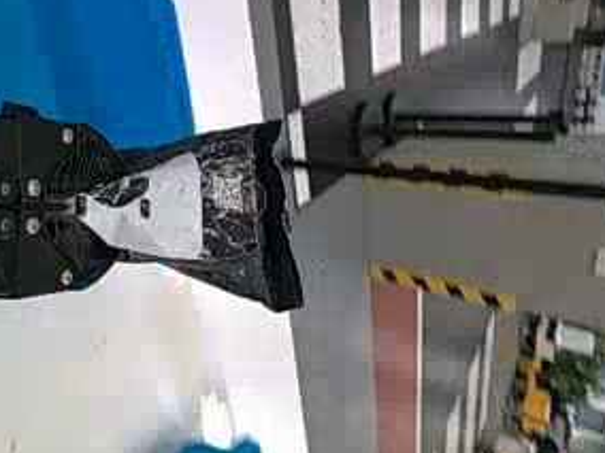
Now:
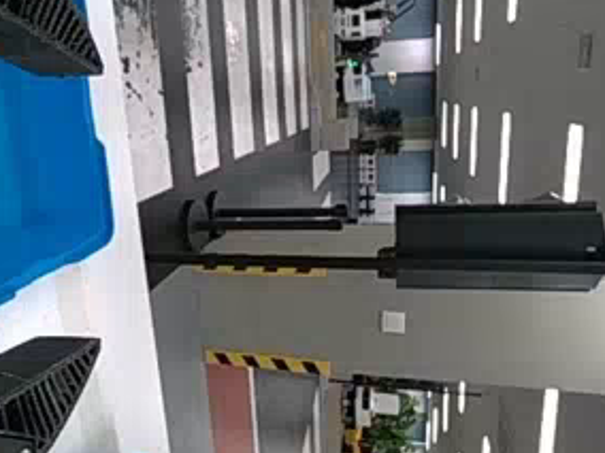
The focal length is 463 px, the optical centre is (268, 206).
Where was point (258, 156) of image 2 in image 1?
[450, 50]
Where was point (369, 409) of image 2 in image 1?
[554, 341]
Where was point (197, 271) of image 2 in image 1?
[366, 182]
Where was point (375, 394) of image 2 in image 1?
[564, 327]
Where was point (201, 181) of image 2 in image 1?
[378, 80]
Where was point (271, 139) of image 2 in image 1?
[468, 29]
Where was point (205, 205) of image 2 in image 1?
[381, 107]
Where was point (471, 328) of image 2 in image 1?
out of view
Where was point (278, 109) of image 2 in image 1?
out of view
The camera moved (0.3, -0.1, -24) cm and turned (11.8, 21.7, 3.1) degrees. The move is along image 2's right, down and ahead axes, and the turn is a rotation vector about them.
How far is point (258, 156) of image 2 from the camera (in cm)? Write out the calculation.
Same point in image 1: (450, 50)
Lens distortion: small
Without the rotation = (450, 50) rotated by (-11.8, -21.7, -3.1) degrees = (257, 154)
Shift in y = 154 - 156 = -2 px, too small to triangulate
Estimated depth ≈ 416.5 cm
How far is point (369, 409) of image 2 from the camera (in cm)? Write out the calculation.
Same point in image 1: (554, 341)
Lens distortion: small
Without the rotation = (554, 341) rotated by (-11.8, -21.7, -3.1) degrees = (370, 414)
Shift in y = 414 - 409 = 5 px, too small to triangulate
Estimated depth ≈ 1001.0 cm
